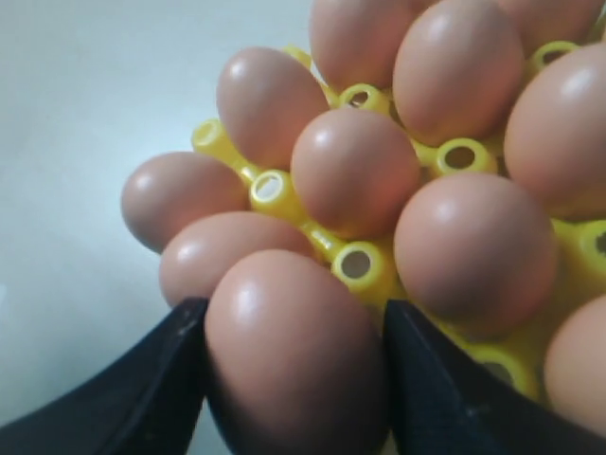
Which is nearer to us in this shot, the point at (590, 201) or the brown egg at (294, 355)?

The brown egg at (294, 355).

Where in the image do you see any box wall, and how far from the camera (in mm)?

No box wall in view.

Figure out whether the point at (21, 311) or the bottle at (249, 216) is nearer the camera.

Bottle not visible.

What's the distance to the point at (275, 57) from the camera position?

Approx. 177 mm.

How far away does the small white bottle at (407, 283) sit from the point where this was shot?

Not in view.

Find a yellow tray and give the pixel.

(357, 264)

